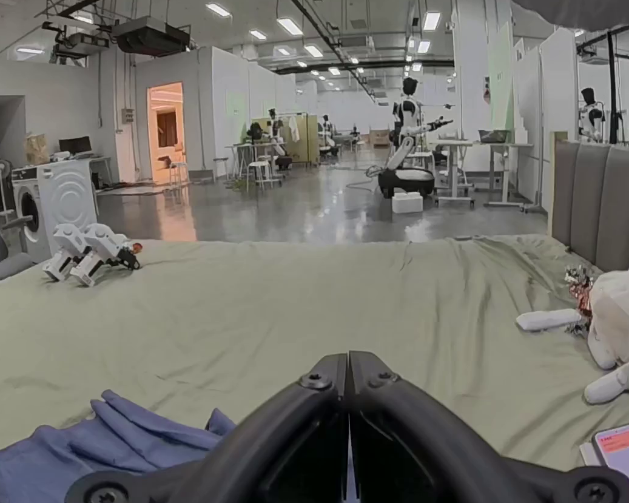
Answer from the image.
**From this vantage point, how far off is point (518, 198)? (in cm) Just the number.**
362.4

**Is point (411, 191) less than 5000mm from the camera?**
Yes

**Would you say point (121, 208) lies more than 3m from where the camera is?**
Yes

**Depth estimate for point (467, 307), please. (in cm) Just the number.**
71.2

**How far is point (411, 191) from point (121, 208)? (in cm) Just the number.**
452.9

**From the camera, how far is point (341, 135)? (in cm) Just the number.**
763.5

